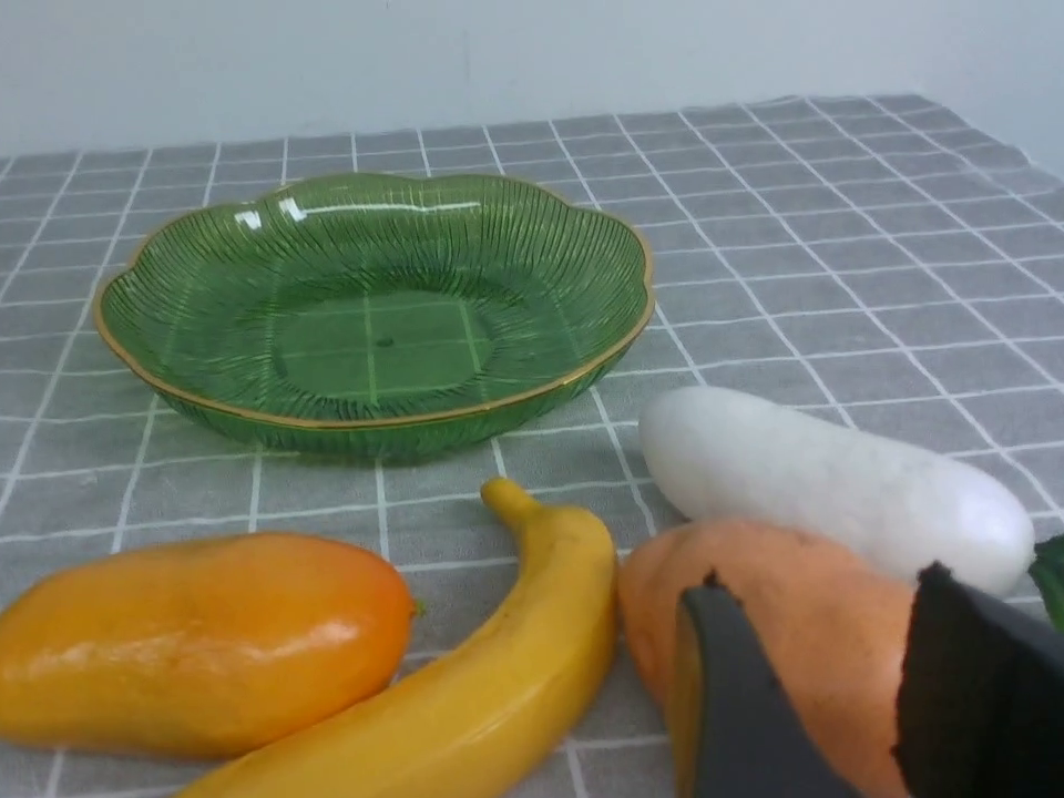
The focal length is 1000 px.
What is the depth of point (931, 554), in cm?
28.5
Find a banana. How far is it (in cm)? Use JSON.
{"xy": [447, 738], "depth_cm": 25.0}
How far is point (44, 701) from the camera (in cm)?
25.8
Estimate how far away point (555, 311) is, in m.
0.497
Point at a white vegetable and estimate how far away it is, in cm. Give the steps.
Position in the image: (757, 461)
Endpoints: (640, 433), (1033, 545)
Apparent span = sqrt((1033 - 640)**2 + (545 - 433)**2) = 409 px
Actual span ~ 12.3 cm
Distance = focal length * actual span / apparent span = 1000 * 12.3 / 409 = 30.1 cm
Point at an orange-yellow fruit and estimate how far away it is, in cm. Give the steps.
Position in the image: (181, 650)
Endpoints: (170, 544), (198, 757)
Apparent span = sqrt((198 - 170)**2 + (757 - 544)**2) = 215 px
Actual span ~ 5.7 cm
Distance = focal length * actual span / apparent span = 1000 * 5.7 / 215 = 26.5 cm
